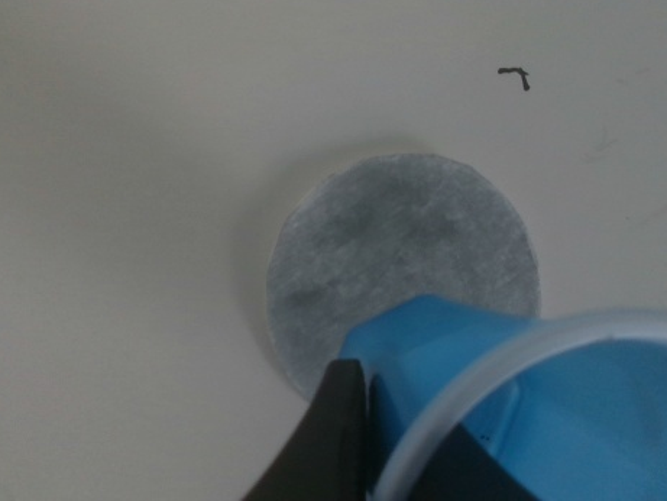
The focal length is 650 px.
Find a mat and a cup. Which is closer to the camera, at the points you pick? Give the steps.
Mat: pixel (400, 255), depth: about 20.4 cm
Cup: pixel (589, 413), depth: about 18.4 cm
Comparison: 18.4 < 20.4
Closer: cup
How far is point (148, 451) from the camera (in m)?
0.195
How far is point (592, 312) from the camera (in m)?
0.228
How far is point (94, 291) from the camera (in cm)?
19.7
